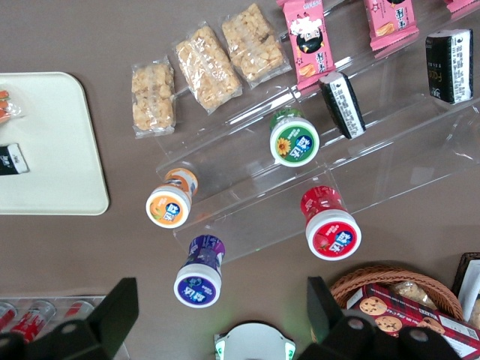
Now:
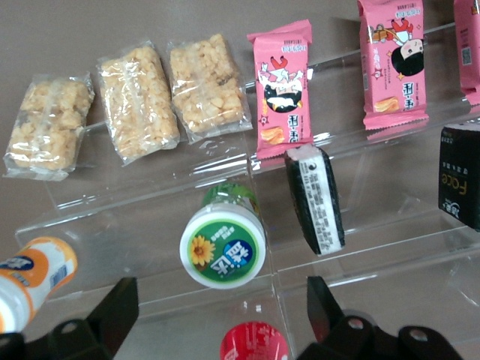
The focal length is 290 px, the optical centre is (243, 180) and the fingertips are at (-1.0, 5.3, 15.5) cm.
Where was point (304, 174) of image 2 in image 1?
[333, 90]
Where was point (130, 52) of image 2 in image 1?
[195, 33]
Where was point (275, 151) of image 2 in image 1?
[310, 81]
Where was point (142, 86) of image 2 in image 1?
[209, 56]
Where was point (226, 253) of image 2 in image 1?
[297, 145]
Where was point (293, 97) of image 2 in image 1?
[317, 40]
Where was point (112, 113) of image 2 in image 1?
[191, 80]
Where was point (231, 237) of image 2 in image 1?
[299, 134]
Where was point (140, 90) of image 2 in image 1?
[209, 59]
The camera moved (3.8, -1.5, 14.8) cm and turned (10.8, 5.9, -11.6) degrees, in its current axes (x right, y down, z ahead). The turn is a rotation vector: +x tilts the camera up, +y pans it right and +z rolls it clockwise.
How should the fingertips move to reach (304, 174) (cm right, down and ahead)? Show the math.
In image 1: (333, 90)
Lens distortion: small
With the camera's turn undone = (333, 90) rotated by (-10.8, -5.9, 11.6) degrees = (309, 164)
Parallax in y = 164 - 174 = -10 px
Pixels from centre = 164 - 180 = -16 px
Depth = (focal length * move down - pixels from centre * move ahead) / parallax = (290 * (-1.5) - (-16) * 14.8) / (-10) = (-435 - (-236.8)) / (-10) = -198.2 / (-10) = 19.8 cm
Right of the camera = (x - centre x) * depth / focal length = (304 - 243) * 19.8 / 290 = 4.2 cm
Down from the camera = (y - centre y) * depth / focal length = (174 - 180) * 19.8 / 290 = -0.4 cm
From the fingertips = (right, down, depth) - fingertips = (4.2, -0.4, 19.8) - (-1.0, 5.3, 15.5) = (5.2, -5.7, 4.3) cm
Between the fingers? no
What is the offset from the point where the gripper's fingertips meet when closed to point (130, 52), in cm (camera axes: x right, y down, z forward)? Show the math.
In image 1: (195, 33)
Lens distortion: small
With the camera's turn undone = (195, 33) rotated by (-10.8, -5.9, 11.6) degrees = (192, 85)
Parallax in x = 192 - 130 = 62 px
Pixels from centre = 192 - 243 = -51 px
Depth = (focal length * move right - pixels from centre * move ahead) / parallax = (290 * 3.8 - (-51) * 14.8) / 62 = (1102 - (-754.8)) / 62 = 1856.8 / 62 = 29.9 cm
Right of the camera ~ -11.8 cm
Down from the camera ~ -13.4 cm
From the fingertips = (right, down, depth) - fingertips = (-11.8, -13.4, 29.9) - (-1.0, 5.3, 15.5) = (-10.8, -18.7, 14.4) cm
Between the fingers? no
